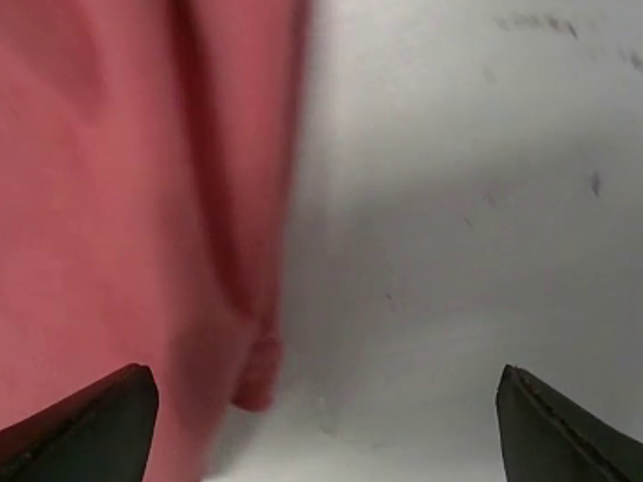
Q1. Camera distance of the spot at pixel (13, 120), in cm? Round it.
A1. Somewhere near 17 cm.

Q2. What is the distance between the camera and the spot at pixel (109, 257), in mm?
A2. 178 mm.

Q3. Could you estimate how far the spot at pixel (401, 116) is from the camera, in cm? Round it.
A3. Close to 15 cm.

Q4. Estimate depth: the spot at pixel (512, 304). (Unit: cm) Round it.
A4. About 17 cm from the camera.

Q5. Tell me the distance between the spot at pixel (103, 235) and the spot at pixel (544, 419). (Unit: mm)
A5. approx 114 mm

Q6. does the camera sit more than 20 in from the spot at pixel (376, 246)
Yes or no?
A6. No.

